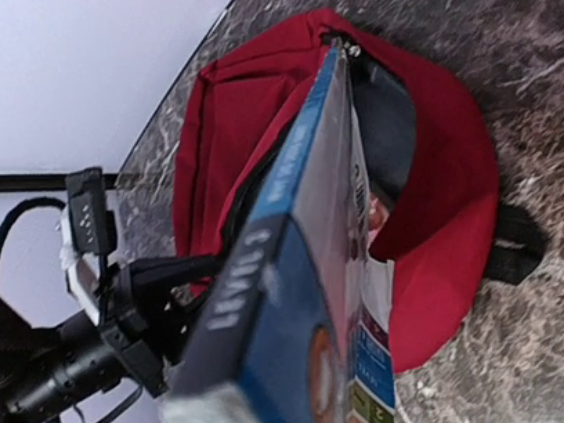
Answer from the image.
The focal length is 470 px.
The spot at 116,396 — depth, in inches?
approximately 34.1 inches

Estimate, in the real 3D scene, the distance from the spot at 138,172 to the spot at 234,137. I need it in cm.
approximately 42.3 centimeters

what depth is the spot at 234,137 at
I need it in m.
approximately 0.536 meters

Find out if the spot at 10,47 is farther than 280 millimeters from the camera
yes

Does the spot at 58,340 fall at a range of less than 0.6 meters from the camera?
yes

